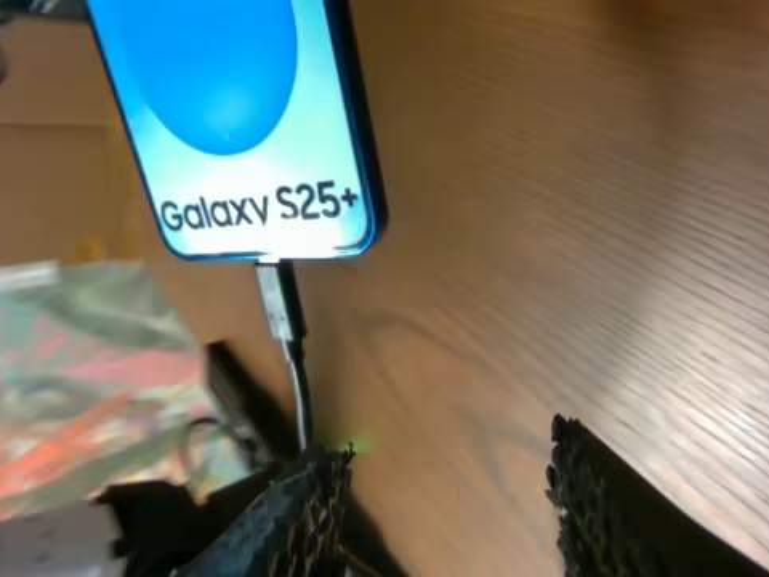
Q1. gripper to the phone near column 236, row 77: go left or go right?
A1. left

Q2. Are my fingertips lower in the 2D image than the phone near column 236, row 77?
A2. yes

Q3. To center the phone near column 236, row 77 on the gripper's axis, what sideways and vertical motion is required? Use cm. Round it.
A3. left 4 centimetres; up 7 centimetres

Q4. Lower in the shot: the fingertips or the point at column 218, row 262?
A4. the fingertips

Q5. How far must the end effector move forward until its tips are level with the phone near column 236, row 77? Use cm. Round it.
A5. approx. 6 centimetres

